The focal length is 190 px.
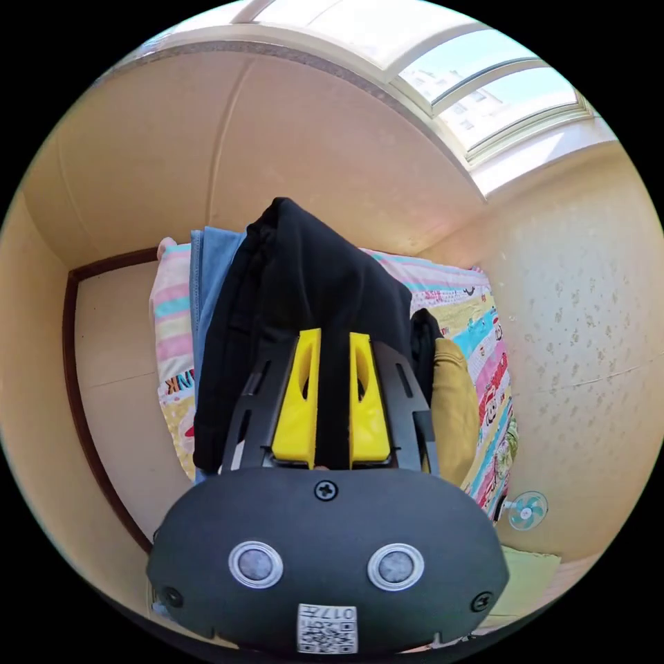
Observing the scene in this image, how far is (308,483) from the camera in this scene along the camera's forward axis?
0.154ft

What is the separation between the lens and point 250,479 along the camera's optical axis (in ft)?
0.15

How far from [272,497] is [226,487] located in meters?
0.01

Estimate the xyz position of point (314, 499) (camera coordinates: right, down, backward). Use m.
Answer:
(-0.006, 0.045, -0.043)

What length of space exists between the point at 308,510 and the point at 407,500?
0.092ft

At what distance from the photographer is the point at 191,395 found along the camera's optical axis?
0.760 ft

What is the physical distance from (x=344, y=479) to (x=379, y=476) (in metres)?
0.01

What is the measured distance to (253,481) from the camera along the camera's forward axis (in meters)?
0.05

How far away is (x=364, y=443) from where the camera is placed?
2.60 inches

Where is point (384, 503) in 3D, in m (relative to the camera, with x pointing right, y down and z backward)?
(0.013, 0.046, -0.042)

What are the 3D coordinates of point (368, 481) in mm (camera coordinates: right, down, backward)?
(9, 42, -48)

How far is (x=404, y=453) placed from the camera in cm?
6.1

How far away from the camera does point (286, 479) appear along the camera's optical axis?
0.05m

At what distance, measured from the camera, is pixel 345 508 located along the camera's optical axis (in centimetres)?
4.1

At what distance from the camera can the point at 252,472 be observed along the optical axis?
4.8 centimetres
